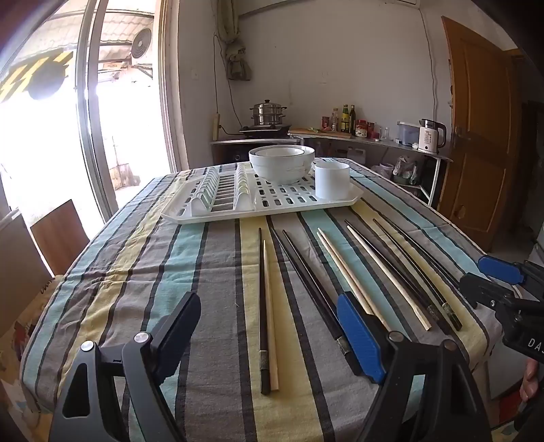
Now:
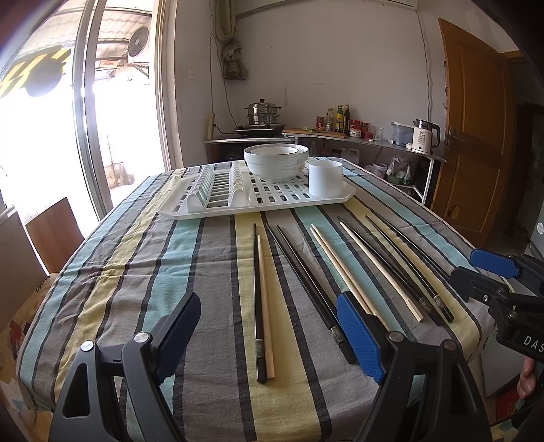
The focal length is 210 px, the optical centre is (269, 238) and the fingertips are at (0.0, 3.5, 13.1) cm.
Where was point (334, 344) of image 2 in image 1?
[340, 355]
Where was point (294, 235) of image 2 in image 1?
[300, 240]
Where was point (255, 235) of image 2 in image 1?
[261, 240]
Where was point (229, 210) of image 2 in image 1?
[234, 214]
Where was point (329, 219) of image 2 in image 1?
[336, 223]
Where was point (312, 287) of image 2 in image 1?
[317, 294]
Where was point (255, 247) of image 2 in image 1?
[260, 252]
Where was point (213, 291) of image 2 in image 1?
[216, 299]
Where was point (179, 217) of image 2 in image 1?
[183, 221]
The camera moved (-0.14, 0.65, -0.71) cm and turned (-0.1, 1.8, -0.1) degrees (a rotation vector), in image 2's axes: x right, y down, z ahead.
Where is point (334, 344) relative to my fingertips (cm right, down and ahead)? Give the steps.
Same point in image 1: (340, 355)
Lens distortion: too large to triangulate
Depth by eye ≈ 15.6 cm
Right of the camera ≈ 5.6 cm
Down from the camera ≈ 9.1 cm
Offset = (right, down, depth) - fingertips = (5.6, 9.1, 15.6) - (0.0, 3.5, 13.1) = (5.6, 5.6, 2.5) cm
Between the fingers? no
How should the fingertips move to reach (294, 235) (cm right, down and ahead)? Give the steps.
Same point in image 1: (300, 240)
Lens distortion: small
Corrected for the turn = (300, 240) rotated by (0.1, -1.8, 0.1) degrees = (293, 240)
Shift in y = 240 - 235 = 5 px, too small to triangulate
Depth by eye ≈ 29.7 cm
Right of the camera = (x - centre x) · depth / focal length = (294 - 269) · 29.7 / 210 = 3.5 cm
Down from the camera = (y - centre y) · depth / focal length = (235 - 238) · 29.7 / 210 = -0.4 cm
Offset = (right, down, depth) - fingertips = (3.5, -0.4, 29.7) - (0.0, 3.5, 13.1) = (3.5, -3.9, 16.6) cm
Between the fingers? no
